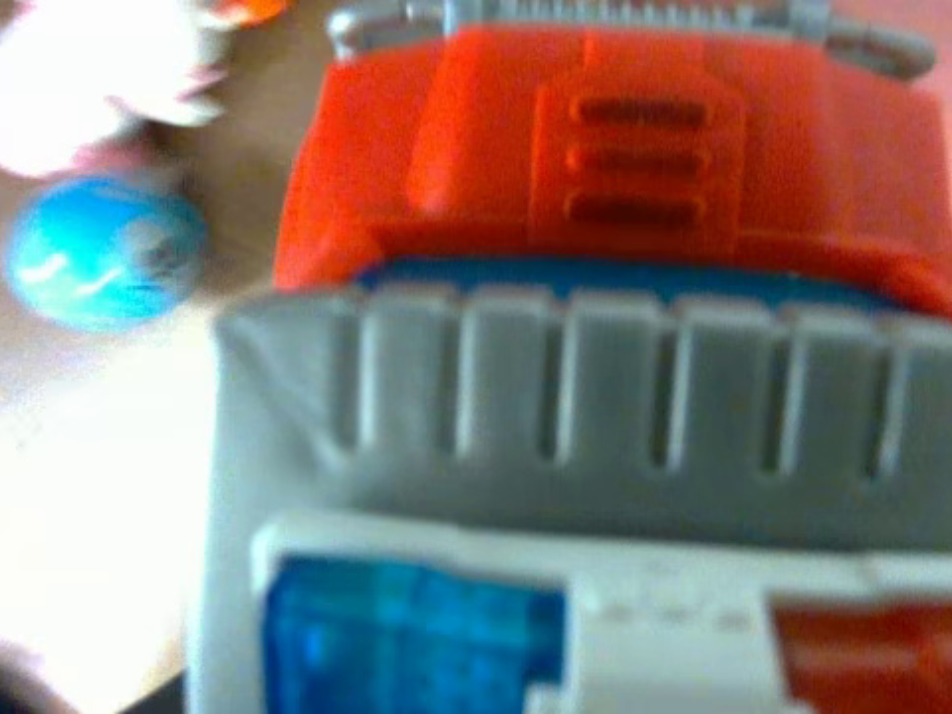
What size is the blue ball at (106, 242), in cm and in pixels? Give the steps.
Physical span ~ 6.0 cm
Endpoints: (79, 329), (126, 181)
Apparent span = sqrt((126 - 79)**2 + (329 - 181)**2) = 155 px
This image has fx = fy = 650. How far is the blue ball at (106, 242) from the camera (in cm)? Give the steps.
Distance from the camera = focal length * physical span / apparent span = 650 * 6.0 / 155 = 25.2 cm
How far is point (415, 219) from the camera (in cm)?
6.7
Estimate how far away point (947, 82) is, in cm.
18.2
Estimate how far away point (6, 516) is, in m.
0.360
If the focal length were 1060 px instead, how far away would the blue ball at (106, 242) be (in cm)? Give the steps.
Distance from the camera = focal length * physical span / apparent span = 1060 * 6.0 / 155 = 41.0 cm
